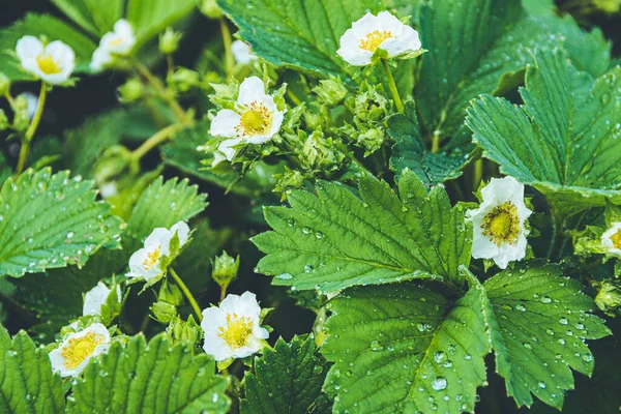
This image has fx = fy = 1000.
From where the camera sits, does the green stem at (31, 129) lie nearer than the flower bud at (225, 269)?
no
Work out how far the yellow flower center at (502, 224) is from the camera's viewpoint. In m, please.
around 0.284 m
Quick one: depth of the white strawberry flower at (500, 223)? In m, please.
around 0.284 m
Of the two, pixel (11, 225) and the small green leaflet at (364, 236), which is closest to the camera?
the small green leaflet at (364, 236)
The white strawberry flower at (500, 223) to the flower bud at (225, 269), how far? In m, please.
around 0.089 m
